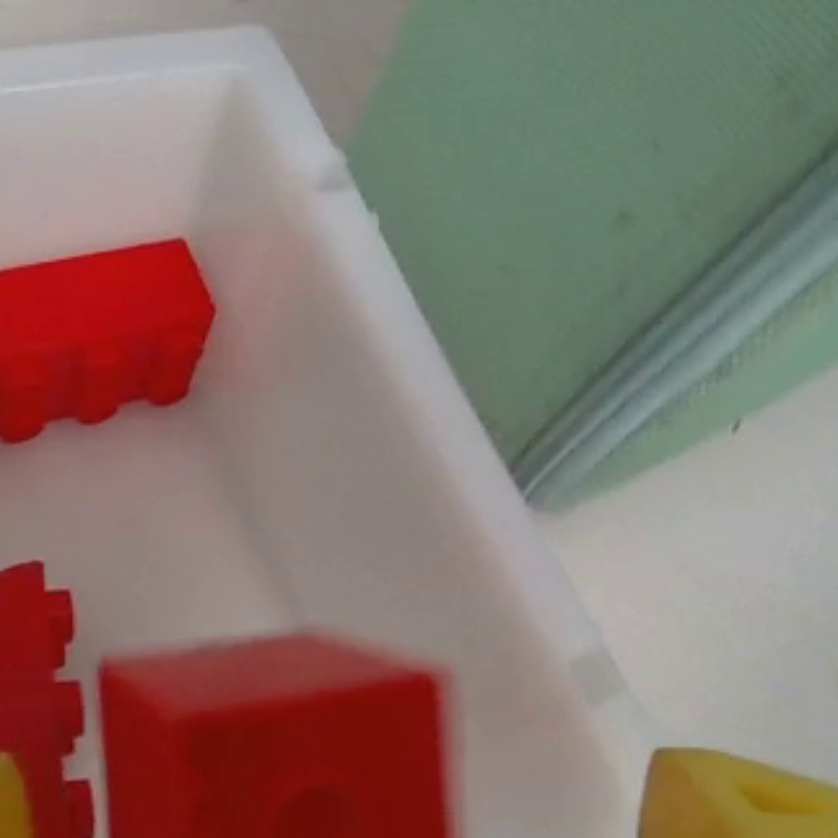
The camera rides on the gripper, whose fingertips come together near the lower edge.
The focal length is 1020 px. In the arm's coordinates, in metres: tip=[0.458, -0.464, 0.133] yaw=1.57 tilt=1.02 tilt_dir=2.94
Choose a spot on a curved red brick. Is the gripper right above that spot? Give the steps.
Curved red brick: pixel (9, 668)
Spot straight below the gripper: (332, 806)
Error right in the picture ~ -0.031 m
Error up in the picture ~ 0.031 m
Picture right, in the arm's axes = (cos(yaw), sin(yaw)) = (cos(1.57), sin(1.57)) = (0.001, 1.000)
Picture up, in the arm's axes = (-sin(yaw), cos(yaw)) = (-1.000, 0.001)
Move = error right * picture right + error up * picture up = -0.031 * (0.001, 1.000) + 0.031 * (-1.000, 0.001) = (-0.031, -0.031) m
Target = tip + move = (0.458, -0.464) + (-0.031, -0.031) = (0.427, -0.495) m
Length of the move = sqrt((-0.031)**2 + (-0.031)**2) = 0.044 m
Lined up (within 0.02 m)? 0.044 >= 0.02, so no
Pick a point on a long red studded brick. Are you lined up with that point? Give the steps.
Long red studded brick: pixel (35, 346)
Spot straight below the gripper: (332, 806)
Error right in the picture ~ -0.035 m
Error up in the picture ~ 0.093 m
Picture right, in the arm's axes = (cos(yaw), sin(yaw)) = (cos(1.57), sin(1.57)) = (0.001, 1.000)
Picture up, in the arm's axes = (-sin(yaw), cos(yaw)) = (-1.000, 0.001)
Move = error right * picture right + error up * picture up = -0.035 * (0.001, 1.000) + 0.093 * (-1.000, 0.001) = (-0.093, -0.035) m
Target = tip + move = (0.458, -0.464) + (-0.093, -0.035) = (0.365, -0.499) m
Length of the move = sqrt((-0.093)**2 + (-0.035)**2) = 0.099 m
Lined up (within 0.02 m)? 0.099 >= 0.02, so no
